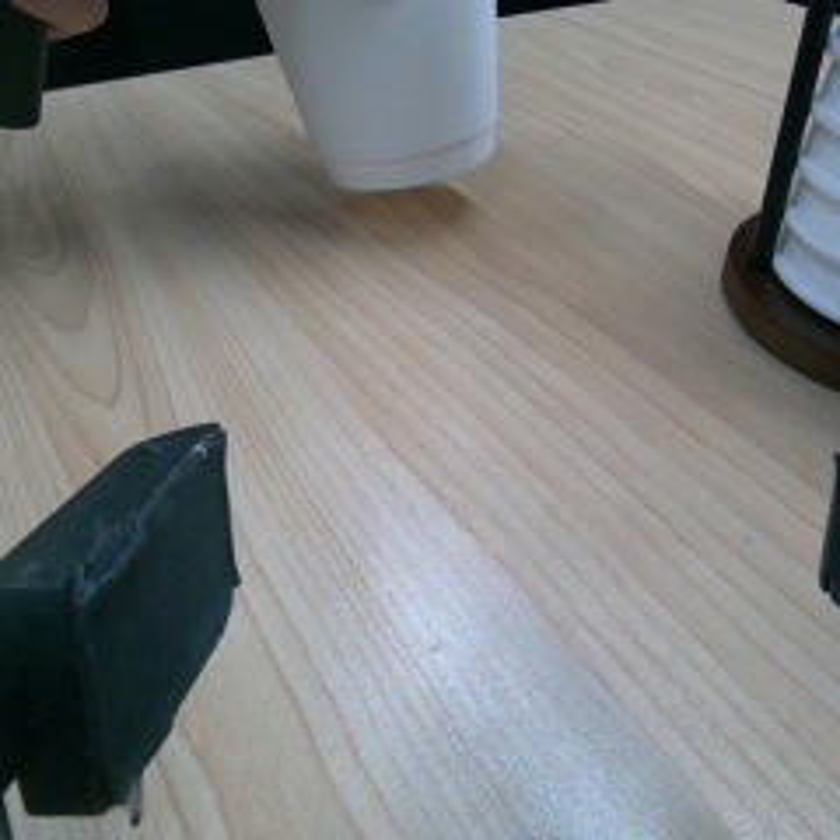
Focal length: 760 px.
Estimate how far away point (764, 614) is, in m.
0.150
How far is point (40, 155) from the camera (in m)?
0.315
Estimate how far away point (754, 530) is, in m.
0.166
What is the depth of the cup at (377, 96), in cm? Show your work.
Actual size: about 6.3 cm
Edge pixels: (295, 96), (495, 96)
Apparent size = 495 - 295 = 200 px
Distance = focal length * actual size / apparent size = 760 * 6.3 / 200 = 23.9 cm
